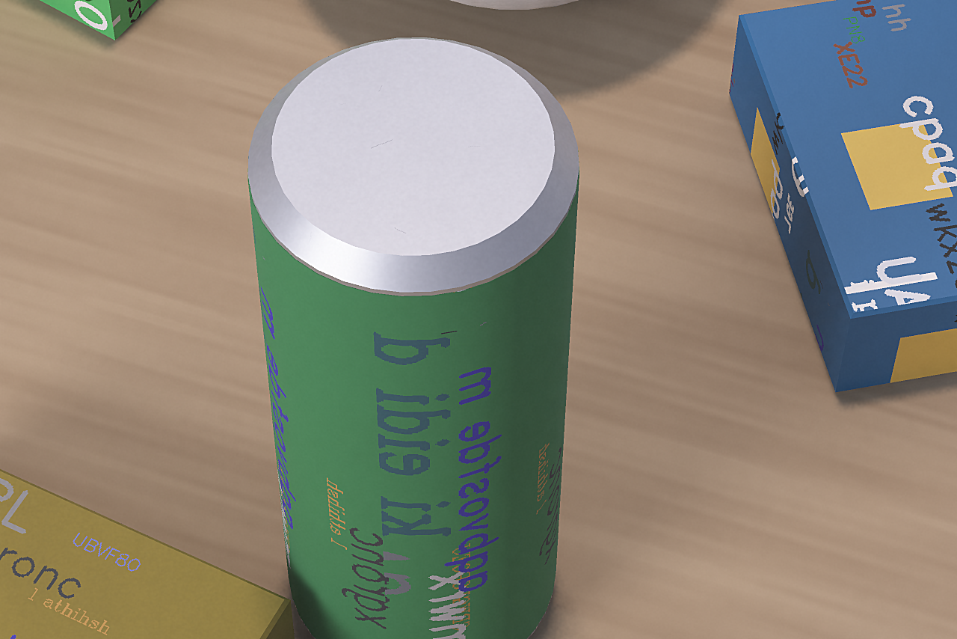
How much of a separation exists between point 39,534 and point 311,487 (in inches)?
2.54

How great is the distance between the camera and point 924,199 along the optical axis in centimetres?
54.4

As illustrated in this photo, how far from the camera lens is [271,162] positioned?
1.348ft

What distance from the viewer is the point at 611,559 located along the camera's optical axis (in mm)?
524

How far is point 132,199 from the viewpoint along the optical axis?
578 millimetres

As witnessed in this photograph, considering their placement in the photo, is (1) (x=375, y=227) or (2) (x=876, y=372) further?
(2) (x=876, y=372)

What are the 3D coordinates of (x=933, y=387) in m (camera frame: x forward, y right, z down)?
(0.549, 0.096, 0.014)

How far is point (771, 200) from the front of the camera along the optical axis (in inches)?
22.62

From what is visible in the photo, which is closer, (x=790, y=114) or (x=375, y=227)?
(x=375, y=227)

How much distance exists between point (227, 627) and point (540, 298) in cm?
10.4

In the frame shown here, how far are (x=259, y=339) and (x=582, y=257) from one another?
0.07 meters

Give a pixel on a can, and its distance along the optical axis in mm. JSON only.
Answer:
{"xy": [417, 336], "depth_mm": 410}

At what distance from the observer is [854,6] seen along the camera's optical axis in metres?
0.58

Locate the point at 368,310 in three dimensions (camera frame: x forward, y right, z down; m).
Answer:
(0.406, -0.017, -0.001)

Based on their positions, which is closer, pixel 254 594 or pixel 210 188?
pixel 254 594

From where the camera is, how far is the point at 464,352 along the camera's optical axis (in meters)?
0.41

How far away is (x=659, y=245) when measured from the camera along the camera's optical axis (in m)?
0.57

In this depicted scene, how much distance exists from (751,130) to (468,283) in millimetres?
195
